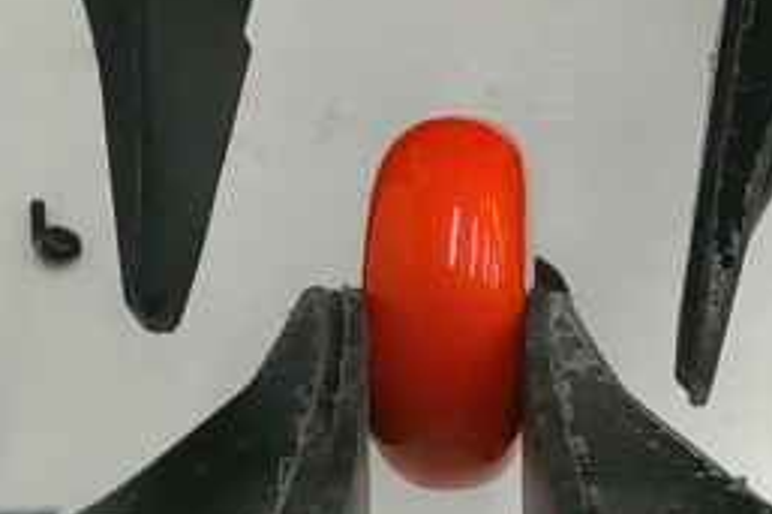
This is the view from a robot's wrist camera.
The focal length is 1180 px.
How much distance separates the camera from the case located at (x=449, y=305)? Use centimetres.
13.5 centimetres

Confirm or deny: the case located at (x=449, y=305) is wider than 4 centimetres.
no

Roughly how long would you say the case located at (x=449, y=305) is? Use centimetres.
4.6 centimetres

